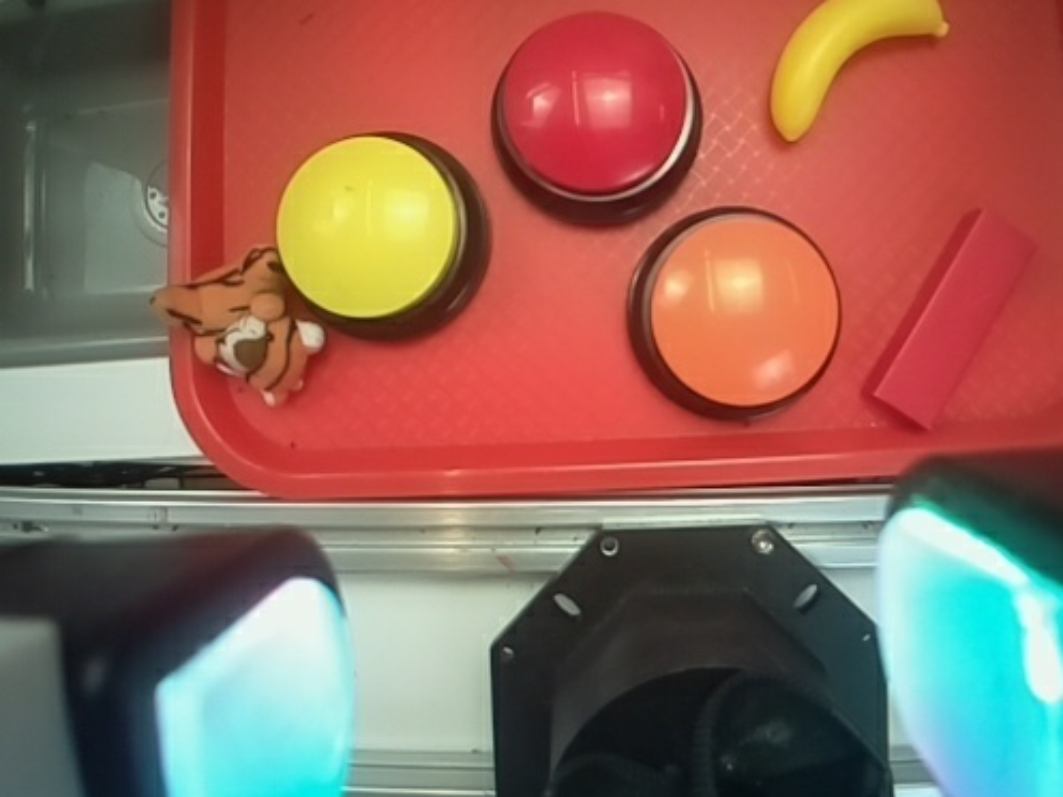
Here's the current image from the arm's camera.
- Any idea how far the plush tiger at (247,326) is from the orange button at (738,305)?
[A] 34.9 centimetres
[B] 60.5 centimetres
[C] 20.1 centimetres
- [C] 20.1 centimetres
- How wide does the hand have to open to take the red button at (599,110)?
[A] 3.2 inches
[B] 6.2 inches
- [A] 3.2 inches
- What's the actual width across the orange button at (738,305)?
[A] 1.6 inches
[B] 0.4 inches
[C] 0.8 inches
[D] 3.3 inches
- [D] 3.3 inches
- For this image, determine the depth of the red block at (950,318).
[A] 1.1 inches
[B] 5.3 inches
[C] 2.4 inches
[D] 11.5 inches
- [D] 11.5 inches
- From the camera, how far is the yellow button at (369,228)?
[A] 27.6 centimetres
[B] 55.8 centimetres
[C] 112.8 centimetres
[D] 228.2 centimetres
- [A] 27.6 centimetres
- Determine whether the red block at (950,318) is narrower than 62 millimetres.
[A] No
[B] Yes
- [B] Yes
